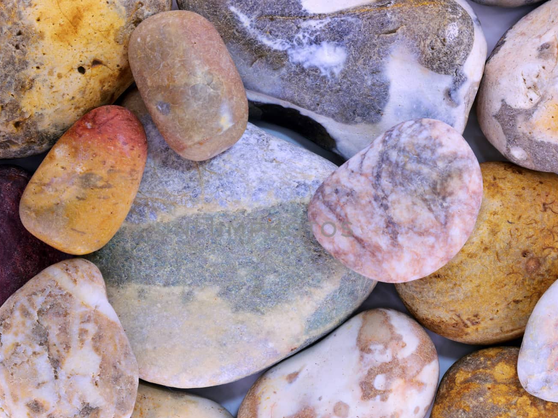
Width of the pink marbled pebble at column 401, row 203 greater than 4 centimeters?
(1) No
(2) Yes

1

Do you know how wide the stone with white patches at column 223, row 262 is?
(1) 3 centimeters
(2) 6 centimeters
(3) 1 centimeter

2

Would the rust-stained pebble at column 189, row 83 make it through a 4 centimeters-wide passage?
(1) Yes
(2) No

1

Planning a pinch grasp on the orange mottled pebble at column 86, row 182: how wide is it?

2 centimeters

